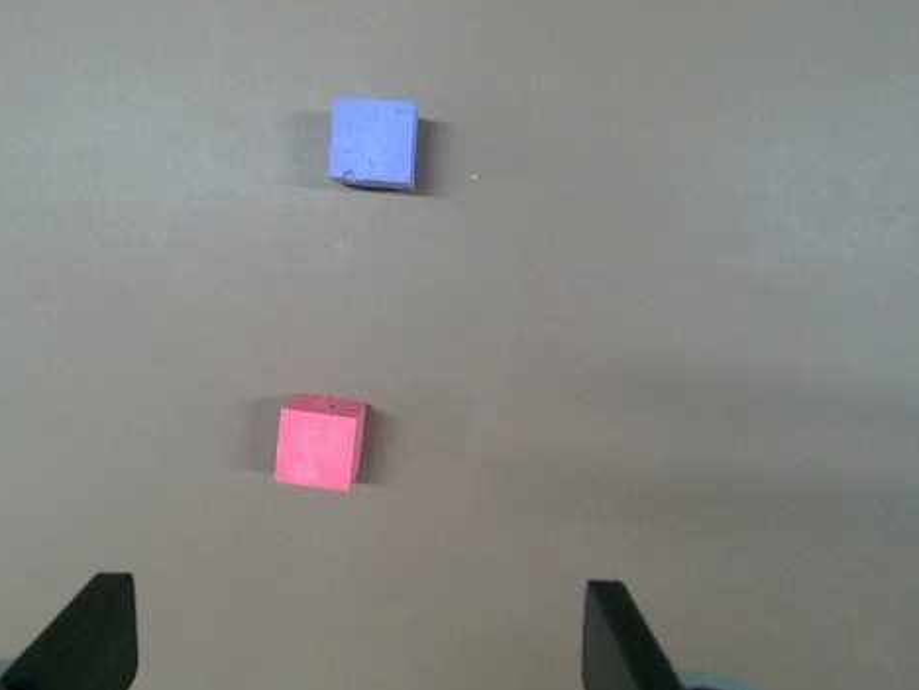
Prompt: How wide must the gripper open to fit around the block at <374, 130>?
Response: 0.062 m

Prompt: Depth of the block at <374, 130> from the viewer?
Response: 0.561 m

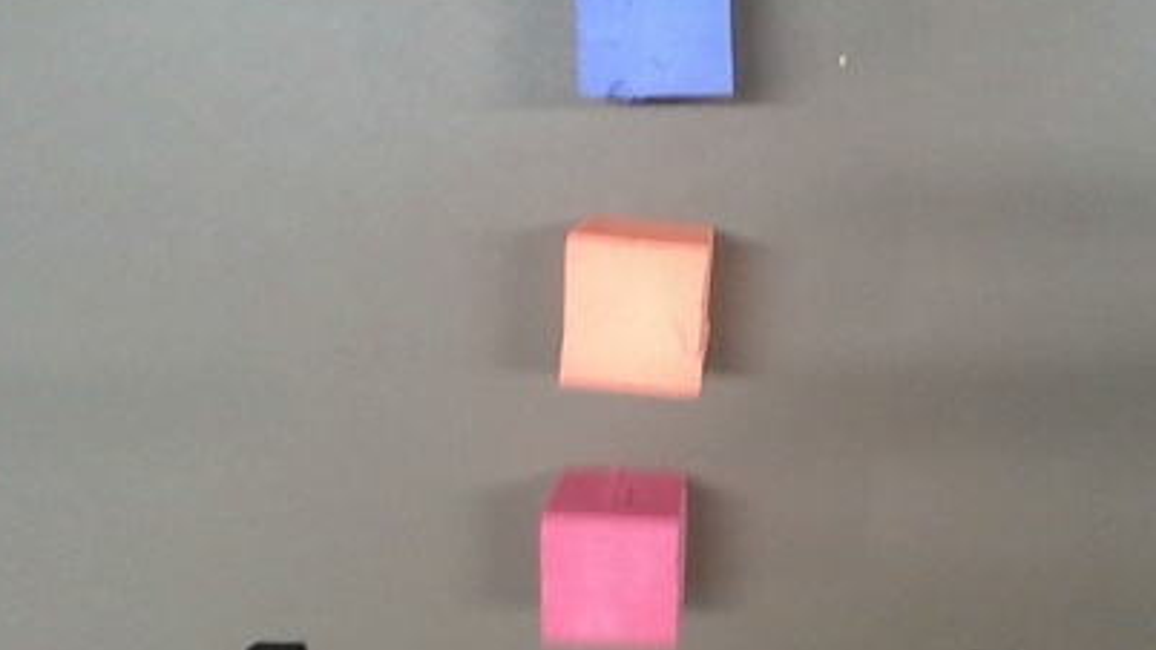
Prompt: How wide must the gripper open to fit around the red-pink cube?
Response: 0.062 m

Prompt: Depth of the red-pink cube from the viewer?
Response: 0.482 m

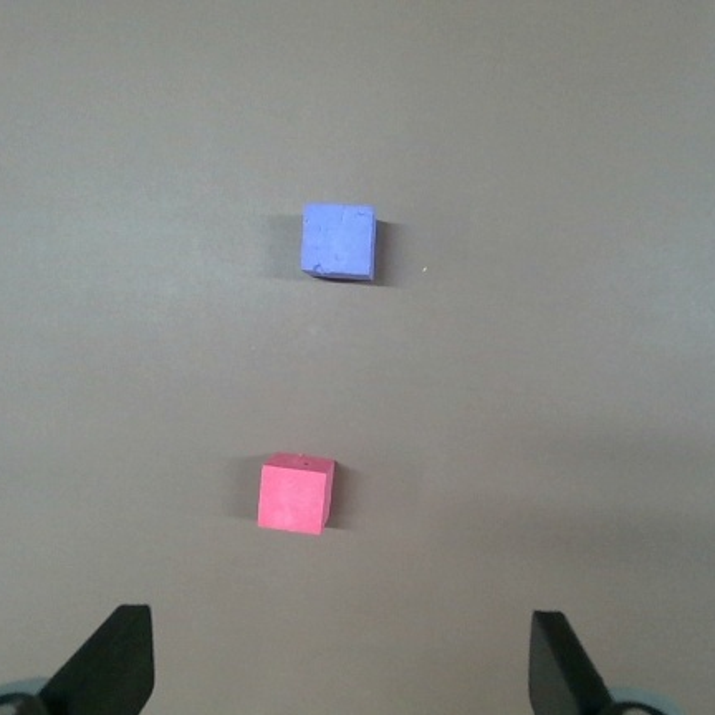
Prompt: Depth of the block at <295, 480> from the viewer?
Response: 0.588 m

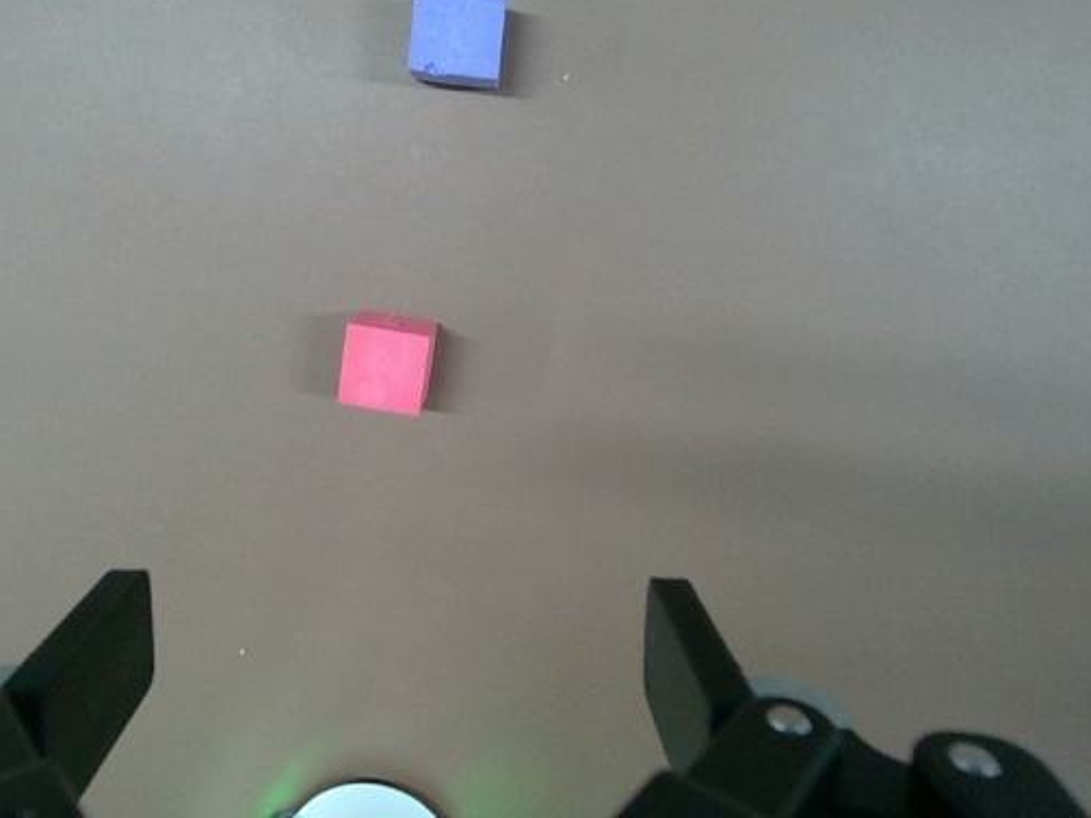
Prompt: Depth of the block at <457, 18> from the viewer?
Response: 0.559 m

